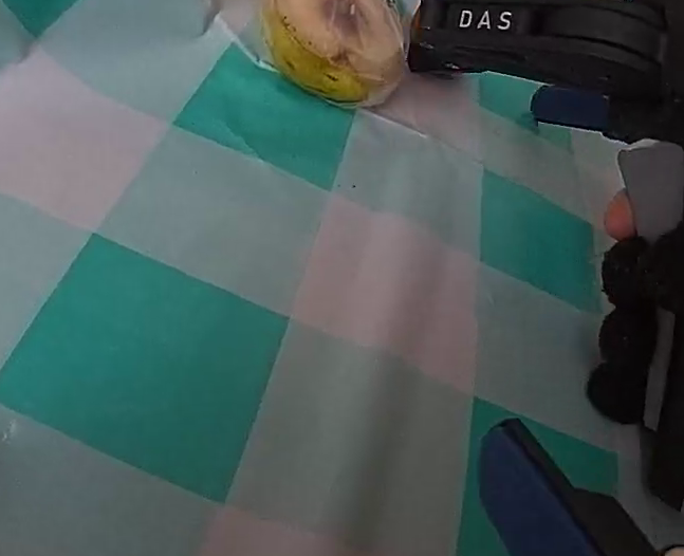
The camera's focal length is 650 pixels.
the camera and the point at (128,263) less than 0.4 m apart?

Yes

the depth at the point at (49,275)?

Approx. 0.146 m

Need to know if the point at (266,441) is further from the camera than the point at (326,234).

No

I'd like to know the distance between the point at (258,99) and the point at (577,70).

Approx. 0.113 m

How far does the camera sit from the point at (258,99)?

Approx. 0.227 m

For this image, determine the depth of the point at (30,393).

Approx. 0.126 m

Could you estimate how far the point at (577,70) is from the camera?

Approx. 0.173 m

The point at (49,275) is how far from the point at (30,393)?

Approx. 0.033 m

